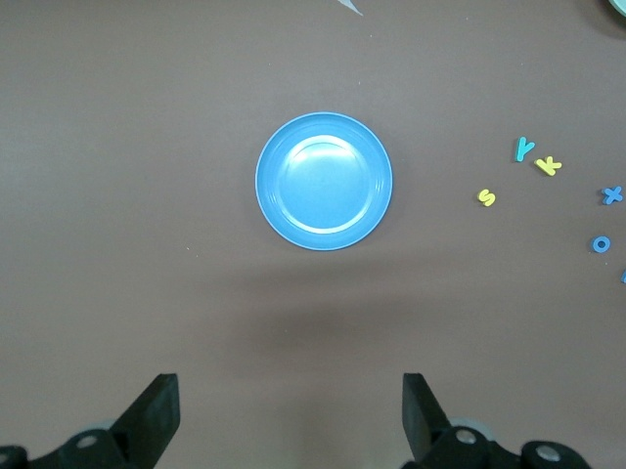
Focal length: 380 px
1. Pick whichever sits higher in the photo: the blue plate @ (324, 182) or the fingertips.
the blue plate @ (324, 182)
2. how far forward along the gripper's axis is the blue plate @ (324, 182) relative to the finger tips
~41.0 cm
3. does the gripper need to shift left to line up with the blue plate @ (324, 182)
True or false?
false
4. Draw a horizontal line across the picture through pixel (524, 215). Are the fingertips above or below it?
below
